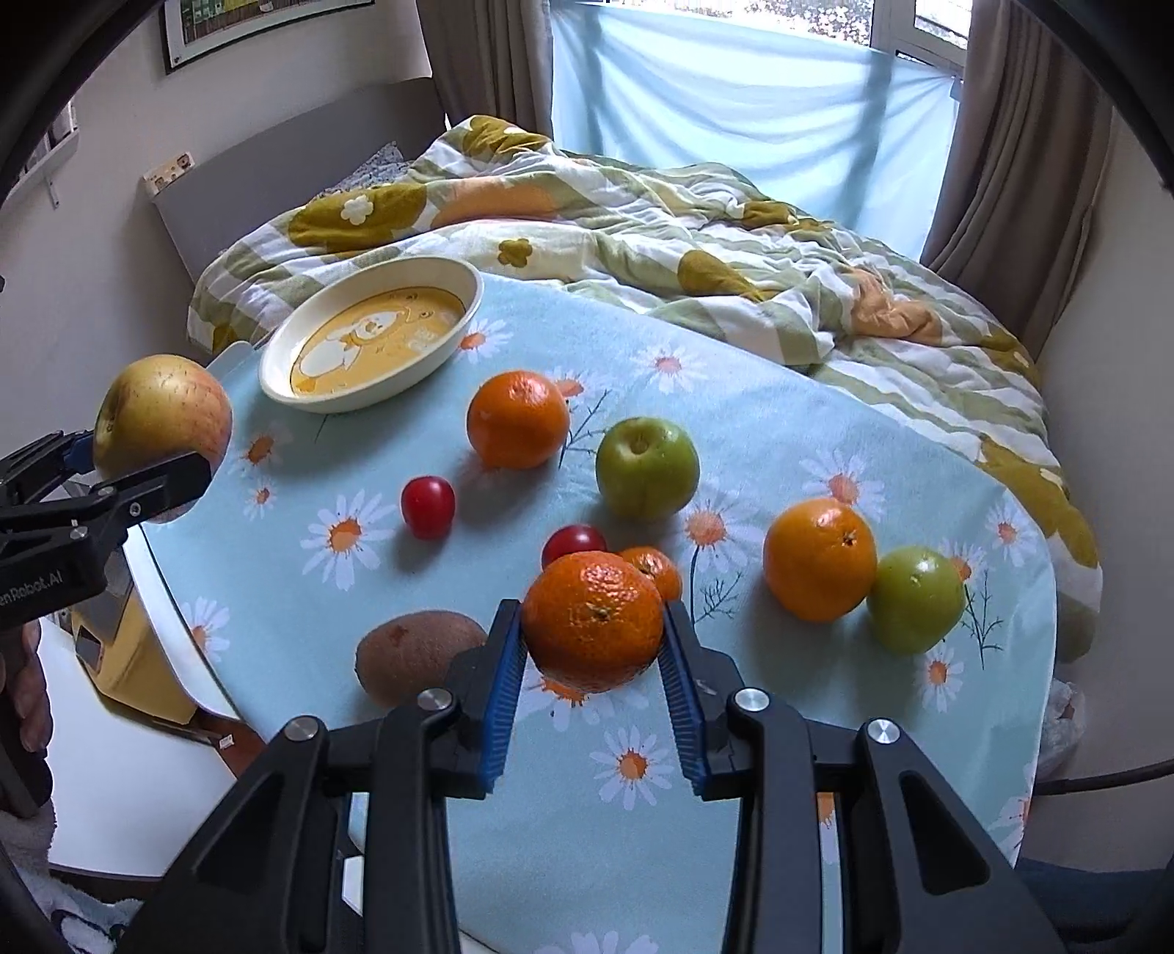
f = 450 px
Considering only the image's vertical axis, the way the kiwi lies from the apple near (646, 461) is down.
Vertical direction in the photo, the apple to the mandarin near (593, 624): down.
The horizontal direction the plate near (417, 336) must move in the image to reach the apple is right.
direction to move the light blue daisy cloth near (593, 849) to reach the kiwi, left or right: left
